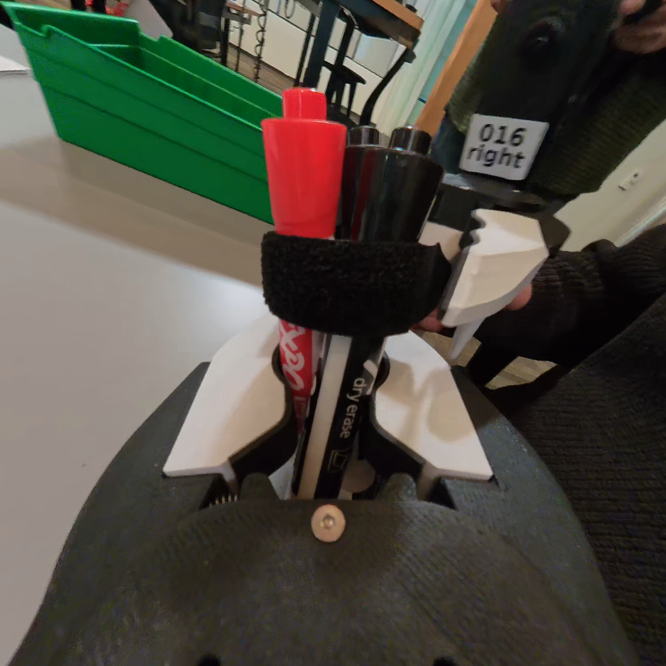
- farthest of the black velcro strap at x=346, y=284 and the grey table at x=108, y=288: The grey table
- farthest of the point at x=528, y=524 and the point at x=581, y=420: The point at x=581, y=420
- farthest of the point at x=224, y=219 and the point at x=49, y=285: The point at x=224, y=219
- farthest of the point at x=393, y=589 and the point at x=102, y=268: The point at x=102, y=268
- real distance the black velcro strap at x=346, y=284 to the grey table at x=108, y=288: 9 inches
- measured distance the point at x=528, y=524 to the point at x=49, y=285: 11 inches
